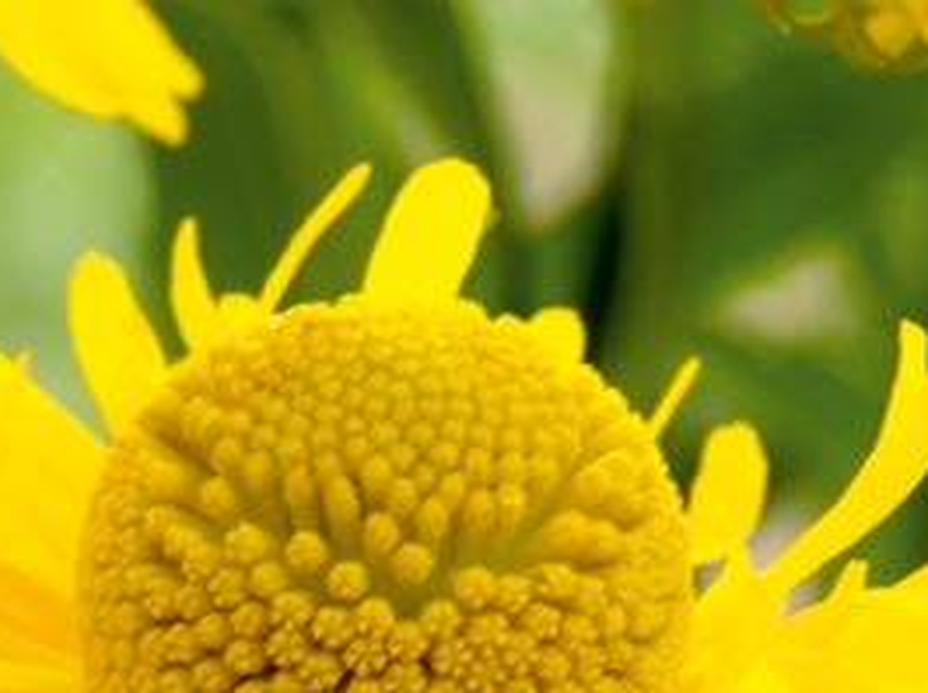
Input: Please tell me the depth of the yellow disc florets as seen from the camera.
Output: About 205 mm
Input: Find the depth of the yellow petal located at <884, 463>.
Output: About 210 mm
